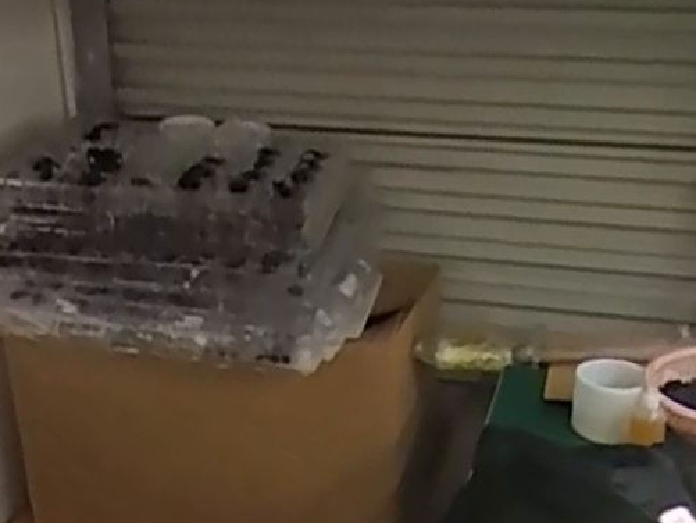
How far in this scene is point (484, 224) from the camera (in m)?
1.584

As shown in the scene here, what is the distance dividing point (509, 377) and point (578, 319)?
0.283m

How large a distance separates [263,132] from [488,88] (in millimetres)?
373

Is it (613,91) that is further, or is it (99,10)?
(99,10)

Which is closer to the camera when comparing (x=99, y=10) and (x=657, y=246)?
(x=657, y=246)

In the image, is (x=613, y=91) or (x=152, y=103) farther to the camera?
(x=152, y=103)

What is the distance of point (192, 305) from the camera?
50.43 inches

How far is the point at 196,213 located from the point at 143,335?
17.4 centimetres

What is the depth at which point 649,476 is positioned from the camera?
86.7 cm

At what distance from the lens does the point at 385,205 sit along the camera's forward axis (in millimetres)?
1624

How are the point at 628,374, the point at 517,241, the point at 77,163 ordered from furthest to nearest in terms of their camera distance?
the point at 517,241 > the point at 77,163 > the point at 628,374

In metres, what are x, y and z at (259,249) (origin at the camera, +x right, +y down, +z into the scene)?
(-0.116, -0.015, 1.281)

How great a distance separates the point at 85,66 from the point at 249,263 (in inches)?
25.92

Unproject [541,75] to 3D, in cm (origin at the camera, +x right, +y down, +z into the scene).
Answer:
(29.0, -27.9, 148.2)

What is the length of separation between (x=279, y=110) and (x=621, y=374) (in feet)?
2.470

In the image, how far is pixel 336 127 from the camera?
5.285 feet

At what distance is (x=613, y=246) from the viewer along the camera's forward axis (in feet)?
4.938

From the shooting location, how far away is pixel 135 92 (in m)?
1.712

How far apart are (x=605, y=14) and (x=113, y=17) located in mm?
827

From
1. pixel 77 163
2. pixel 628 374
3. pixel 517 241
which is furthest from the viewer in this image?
pixel 517 241

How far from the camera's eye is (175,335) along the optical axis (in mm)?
1291

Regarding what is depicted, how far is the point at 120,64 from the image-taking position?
1.736 metres

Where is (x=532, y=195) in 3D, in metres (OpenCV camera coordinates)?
(0.286, -0.102, 1.528)
